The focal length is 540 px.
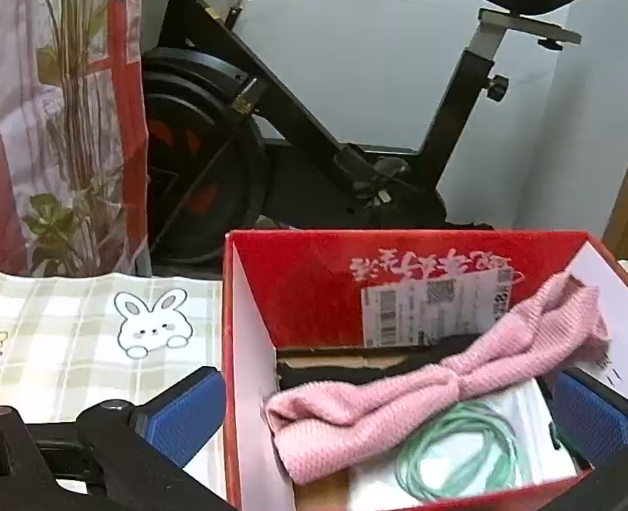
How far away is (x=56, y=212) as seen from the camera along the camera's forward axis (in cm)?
76.3

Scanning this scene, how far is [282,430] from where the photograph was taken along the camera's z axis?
13.02 inches

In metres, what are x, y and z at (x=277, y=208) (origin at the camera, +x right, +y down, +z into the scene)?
(-0.086, -0.108, 1.243)

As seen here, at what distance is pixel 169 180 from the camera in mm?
1150

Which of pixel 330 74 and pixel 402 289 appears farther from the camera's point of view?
pixel 330 74

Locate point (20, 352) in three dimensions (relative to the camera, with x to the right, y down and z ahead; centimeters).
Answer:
(-27.1, 8.8, 43.4)

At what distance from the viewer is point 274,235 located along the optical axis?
389 mm

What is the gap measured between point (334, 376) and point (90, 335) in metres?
0.231

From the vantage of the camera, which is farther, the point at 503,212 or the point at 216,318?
the point at 503,212

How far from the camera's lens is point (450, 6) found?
1.145 metres

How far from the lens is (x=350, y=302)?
1.405ft

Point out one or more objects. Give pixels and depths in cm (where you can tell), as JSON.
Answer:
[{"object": "pink knit cloth", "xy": [434, 382], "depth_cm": 35.5}, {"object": "black exercise bike", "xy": [293, 119], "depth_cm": 106.8}, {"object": "green cord", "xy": [462, 454]}, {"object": "checked tablecloth", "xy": [39, 336], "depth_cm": 45.4}, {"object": "red box", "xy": [312, 286], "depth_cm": 41.5}]

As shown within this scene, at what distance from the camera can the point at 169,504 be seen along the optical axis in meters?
0.069

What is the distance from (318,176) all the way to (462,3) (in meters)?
0.540

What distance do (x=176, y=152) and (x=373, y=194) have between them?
458 mm

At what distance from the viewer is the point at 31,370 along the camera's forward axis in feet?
1.374

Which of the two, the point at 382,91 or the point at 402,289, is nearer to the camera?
the point at 402,289

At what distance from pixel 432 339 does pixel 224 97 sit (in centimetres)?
75.0
